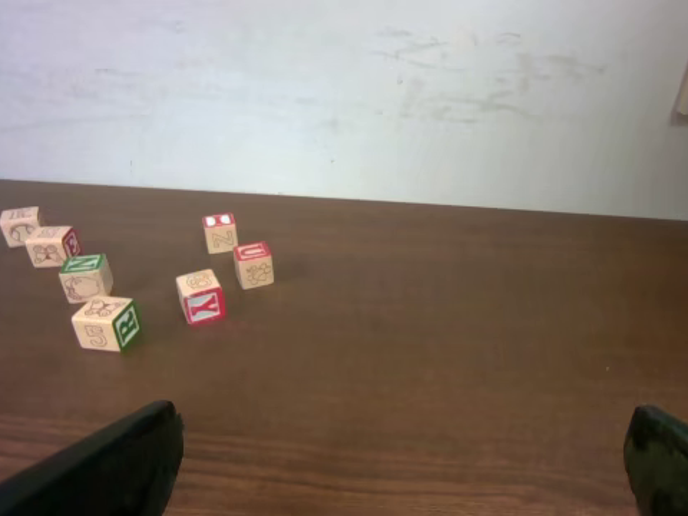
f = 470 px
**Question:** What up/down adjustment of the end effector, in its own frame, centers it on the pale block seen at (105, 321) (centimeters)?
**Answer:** Down 10.9 cm

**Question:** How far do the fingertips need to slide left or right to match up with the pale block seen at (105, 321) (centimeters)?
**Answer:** Left 21.4 cm

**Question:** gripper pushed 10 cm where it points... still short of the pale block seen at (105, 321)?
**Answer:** Yes

